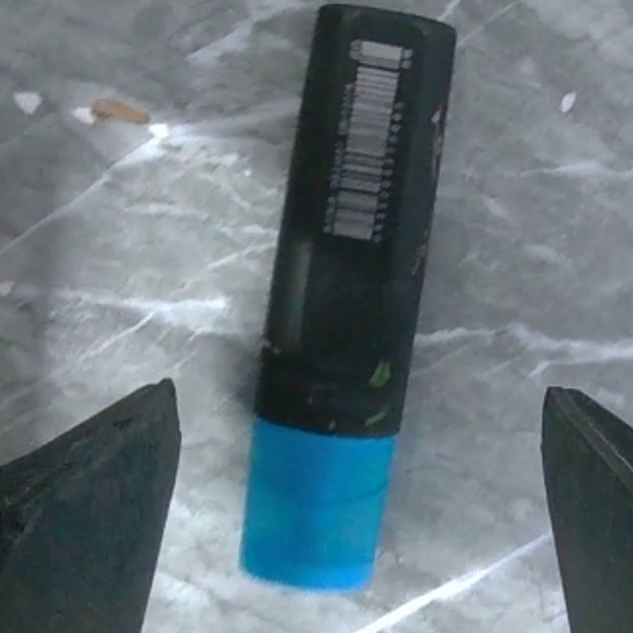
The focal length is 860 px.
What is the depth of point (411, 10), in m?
0.151
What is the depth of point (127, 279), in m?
0.162
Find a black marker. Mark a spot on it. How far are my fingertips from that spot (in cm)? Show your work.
Where the fingertips would meet: at (361, 403), depth ~ 14.9 cm
Black marker: at (381, 58), depth ~ 14.1 cm
Forward = object depth - fingertip depth = 14.1 - 14.9 = -0.8 cm
Right of the fingertips ~ 0.4 cm
Down from the fingertips ~ -5.8 cm
Distance = sqrt(forward**2 + right**2 + down**2) = sqrt((-0.8)**2 + 0.4**2 + (-5.8)**2) = 5.9 cm
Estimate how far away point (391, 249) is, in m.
0.147
